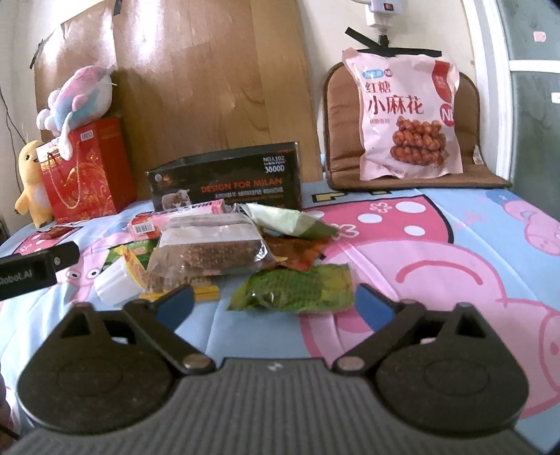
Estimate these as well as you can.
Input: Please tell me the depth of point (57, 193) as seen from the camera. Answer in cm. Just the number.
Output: 42.4
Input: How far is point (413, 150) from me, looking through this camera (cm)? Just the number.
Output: 37.9
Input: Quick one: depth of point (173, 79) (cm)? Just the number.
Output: 44.5
